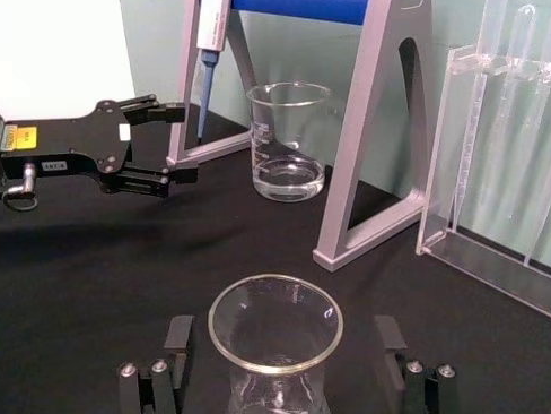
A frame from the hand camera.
Depth estimate for pixel (85, 54), please.

Around 0.952 m

distance pixel (515, 18) and pixel (183, 80)

Around 0.363 m

Need to know the nearer one: pixel (466, 361) or pixel (542, 284).

Pixel (466, 361)

Report the point-to-point distance between pixel (466, 361) and pixel (542, 284).

Around 0.114 m

Camera-to-pixel (183, 80) range?

Around 0.538 m

Say which is nearer to the lens: pixel (290, 92) or pixel (515, 18).

Pixel (515, 18)

What's the range from the camera to pixel (43, 380)?

Around 0.305 m

